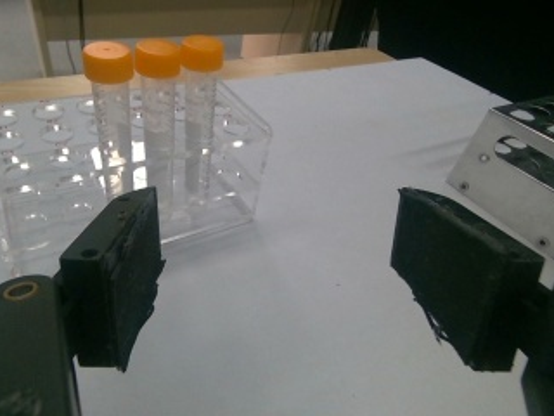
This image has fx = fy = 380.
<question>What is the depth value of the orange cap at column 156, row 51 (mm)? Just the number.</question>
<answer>167</answer>
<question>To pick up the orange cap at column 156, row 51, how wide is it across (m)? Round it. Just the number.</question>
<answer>0.02</answer>
